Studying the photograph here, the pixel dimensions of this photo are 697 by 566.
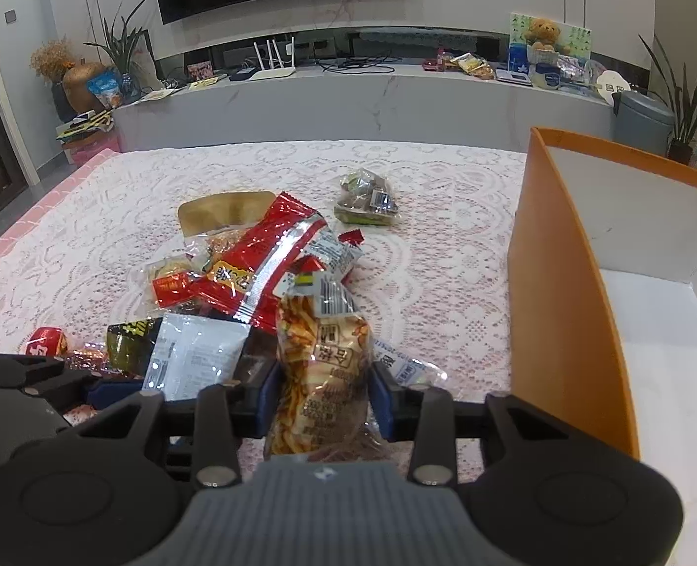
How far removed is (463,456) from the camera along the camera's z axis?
17.7cm

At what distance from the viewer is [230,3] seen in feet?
4.15

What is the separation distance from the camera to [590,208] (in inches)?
9.56

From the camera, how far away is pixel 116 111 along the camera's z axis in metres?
1.58

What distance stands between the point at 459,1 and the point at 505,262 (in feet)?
4.87

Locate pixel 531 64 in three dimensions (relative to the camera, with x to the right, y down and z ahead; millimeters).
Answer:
(760, -886, 1187)

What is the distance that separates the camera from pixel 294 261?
0.23 meters

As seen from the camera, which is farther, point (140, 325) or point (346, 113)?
point (346, 113)

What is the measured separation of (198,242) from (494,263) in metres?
0.24

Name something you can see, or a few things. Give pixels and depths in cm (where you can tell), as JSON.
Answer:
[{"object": "router", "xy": [272, 61], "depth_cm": 147.1}, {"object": "long marble shelf", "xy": [381, 93], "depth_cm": 131.6}, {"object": "orange box", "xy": [563, 295], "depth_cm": 13.7}, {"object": "fries-printed bag", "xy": [326, 369], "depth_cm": 12.8}, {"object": "lace-covered table", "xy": [430, 265]}]

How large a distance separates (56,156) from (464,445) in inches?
116.67

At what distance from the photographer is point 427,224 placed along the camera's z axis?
33.1 cm

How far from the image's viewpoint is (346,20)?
4.390 ft

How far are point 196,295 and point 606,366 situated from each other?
0.713ft

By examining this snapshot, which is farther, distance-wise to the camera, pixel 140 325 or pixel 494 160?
pixel 494 160

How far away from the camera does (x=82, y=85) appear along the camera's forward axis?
1504 mm

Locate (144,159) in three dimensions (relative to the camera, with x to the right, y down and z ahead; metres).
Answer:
(-0.348, -0.215, 0.545)
